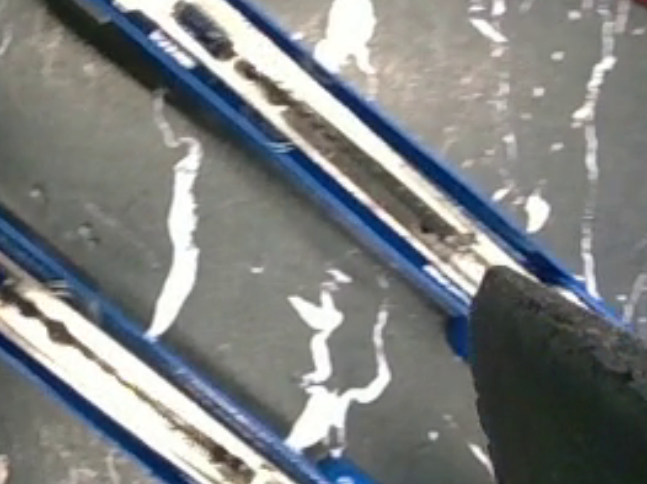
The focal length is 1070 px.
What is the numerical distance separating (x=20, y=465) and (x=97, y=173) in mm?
72

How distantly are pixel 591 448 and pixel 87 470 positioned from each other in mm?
168

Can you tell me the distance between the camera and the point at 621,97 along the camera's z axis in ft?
0.938

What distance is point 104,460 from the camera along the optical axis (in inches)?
10.08

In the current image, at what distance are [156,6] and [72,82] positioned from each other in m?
0.034

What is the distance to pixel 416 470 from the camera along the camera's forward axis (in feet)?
0.921

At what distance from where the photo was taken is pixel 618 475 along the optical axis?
0.352 feet

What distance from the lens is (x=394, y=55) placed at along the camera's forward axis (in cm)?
26.6

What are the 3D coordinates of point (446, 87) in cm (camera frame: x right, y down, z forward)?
(3.0, -3.9, 27.1)

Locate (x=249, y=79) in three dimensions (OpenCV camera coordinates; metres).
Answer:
(-0.017, -0.036, 0.232)

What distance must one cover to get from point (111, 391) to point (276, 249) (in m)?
0.056

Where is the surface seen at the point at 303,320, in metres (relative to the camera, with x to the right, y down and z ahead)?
(-0.006, 0.019, 0.267)

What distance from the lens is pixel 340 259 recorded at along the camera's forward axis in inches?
10.56

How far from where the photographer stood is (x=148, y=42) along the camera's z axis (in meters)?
0.225

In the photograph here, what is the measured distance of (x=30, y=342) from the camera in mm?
223

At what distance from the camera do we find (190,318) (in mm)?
258
